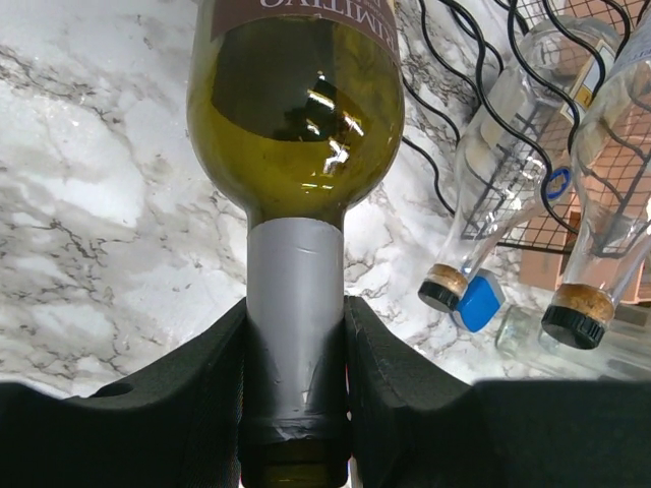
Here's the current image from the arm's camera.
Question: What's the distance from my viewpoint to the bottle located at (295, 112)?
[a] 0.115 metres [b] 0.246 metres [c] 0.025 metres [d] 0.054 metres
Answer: a

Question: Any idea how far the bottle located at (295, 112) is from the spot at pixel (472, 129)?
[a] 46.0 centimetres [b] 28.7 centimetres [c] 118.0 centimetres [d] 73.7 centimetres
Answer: b

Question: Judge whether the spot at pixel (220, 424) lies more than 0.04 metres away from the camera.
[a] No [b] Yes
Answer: b

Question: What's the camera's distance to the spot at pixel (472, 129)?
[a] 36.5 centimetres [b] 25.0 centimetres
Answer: a

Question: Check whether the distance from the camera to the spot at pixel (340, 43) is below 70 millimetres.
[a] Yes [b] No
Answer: b

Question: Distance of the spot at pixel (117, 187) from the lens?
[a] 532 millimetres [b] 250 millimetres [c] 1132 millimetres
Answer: b

